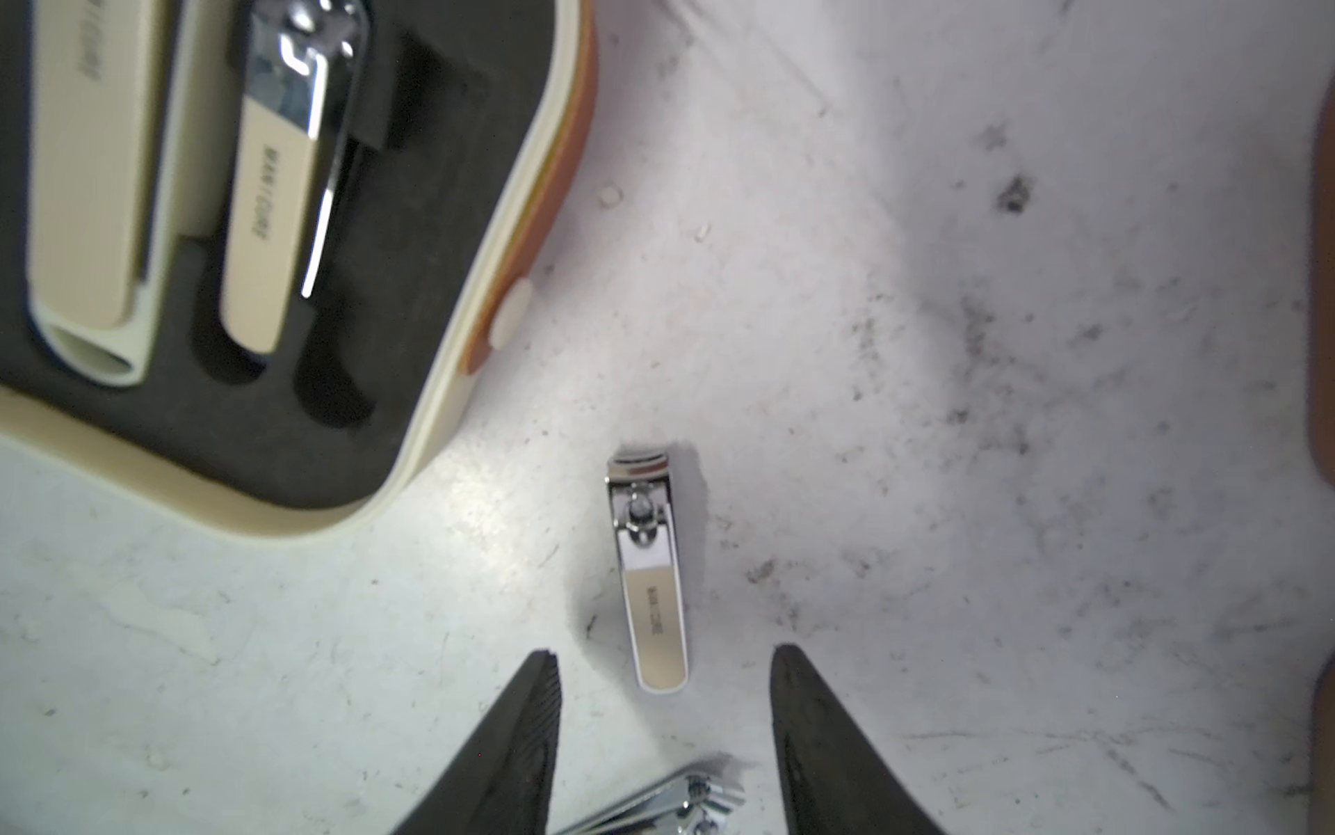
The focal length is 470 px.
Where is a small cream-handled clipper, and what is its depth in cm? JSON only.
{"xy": [637, 474], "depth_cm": 9.5}
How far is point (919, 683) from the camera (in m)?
0.116
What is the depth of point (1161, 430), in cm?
9.9
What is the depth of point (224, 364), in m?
0.078
